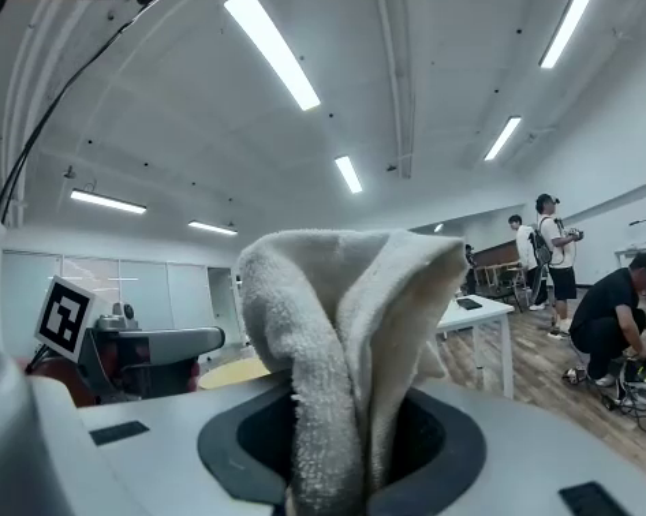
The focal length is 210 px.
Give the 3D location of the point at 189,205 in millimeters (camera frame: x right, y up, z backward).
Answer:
(-3095, 1220, -4316)

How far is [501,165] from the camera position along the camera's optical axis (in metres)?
3.688

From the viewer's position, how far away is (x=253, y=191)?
4545 mm

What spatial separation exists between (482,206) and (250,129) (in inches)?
194.39

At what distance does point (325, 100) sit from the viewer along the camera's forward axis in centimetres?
247.5

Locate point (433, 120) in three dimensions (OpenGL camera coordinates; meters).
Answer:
(1.782, 2.312, -2.786)

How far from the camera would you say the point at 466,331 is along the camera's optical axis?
2.736m

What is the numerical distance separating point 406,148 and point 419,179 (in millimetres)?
1207

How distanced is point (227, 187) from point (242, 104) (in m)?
2.148

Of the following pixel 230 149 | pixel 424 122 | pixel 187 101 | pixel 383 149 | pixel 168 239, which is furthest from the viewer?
pixel 168 239

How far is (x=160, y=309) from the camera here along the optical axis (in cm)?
362.8

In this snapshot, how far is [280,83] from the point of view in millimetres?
2125

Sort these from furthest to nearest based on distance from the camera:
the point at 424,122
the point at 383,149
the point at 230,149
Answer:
the point at 383,149 → the point at 230,149 → the point at 424,122

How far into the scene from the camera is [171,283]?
4.021 metres

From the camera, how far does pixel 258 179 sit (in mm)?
4137

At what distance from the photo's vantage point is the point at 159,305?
3.630m

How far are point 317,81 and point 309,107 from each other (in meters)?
0.884

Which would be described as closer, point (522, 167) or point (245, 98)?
point (245, 98)

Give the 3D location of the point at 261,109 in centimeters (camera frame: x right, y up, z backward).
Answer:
(-88.0, 204.8, -249.2)

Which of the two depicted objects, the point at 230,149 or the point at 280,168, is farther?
the point at 280,168

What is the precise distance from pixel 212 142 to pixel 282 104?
1.282 meters

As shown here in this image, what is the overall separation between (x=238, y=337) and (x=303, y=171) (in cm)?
467.9

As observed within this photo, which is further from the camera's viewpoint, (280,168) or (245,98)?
(280,168)
